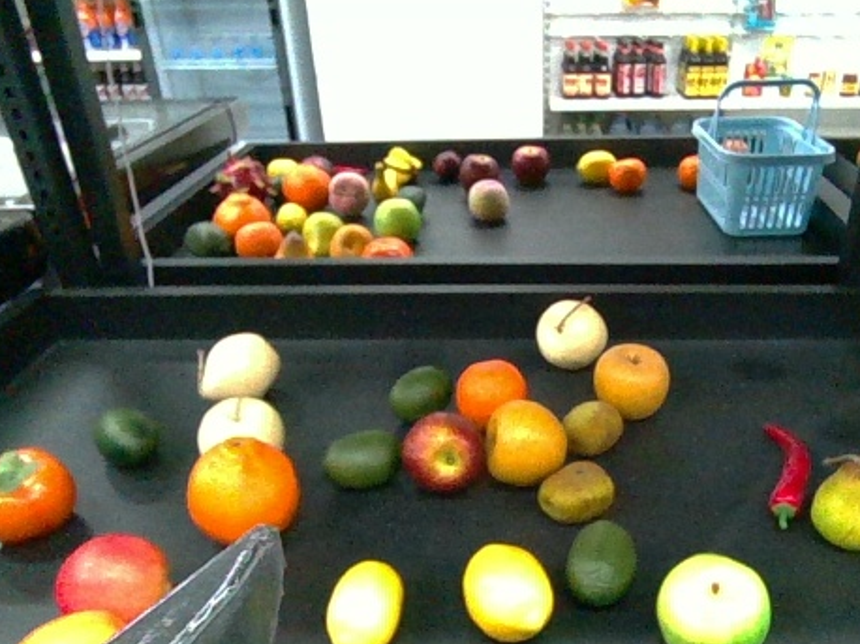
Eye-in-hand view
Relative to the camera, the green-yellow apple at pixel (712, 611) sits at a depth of 543 millimetres.
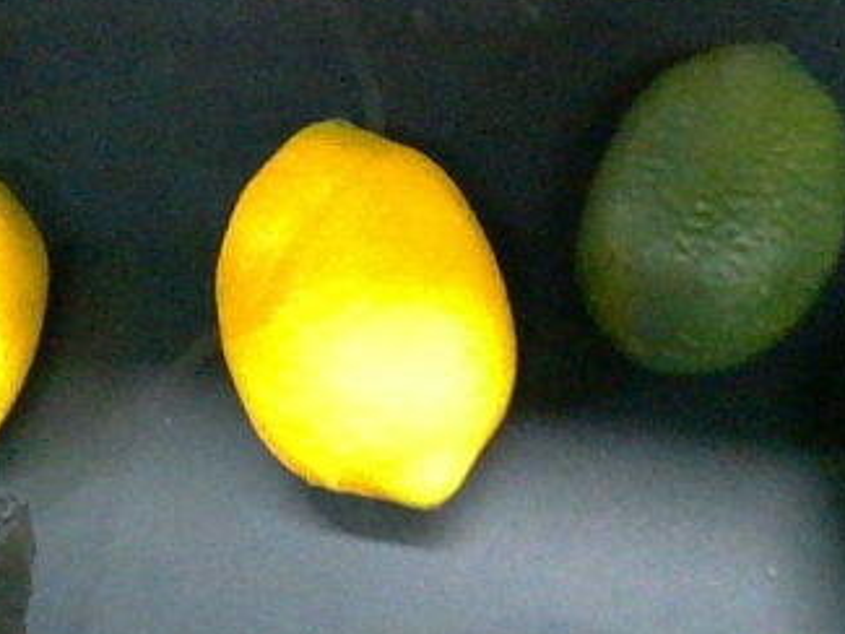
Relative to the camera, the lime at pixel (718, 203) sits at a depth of 215 millimetres.
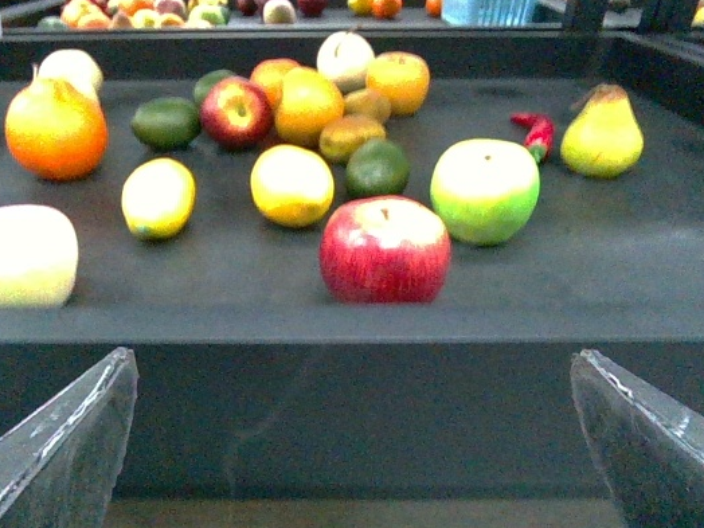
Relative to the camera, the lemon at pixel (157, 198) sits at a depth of 439 millimetres.
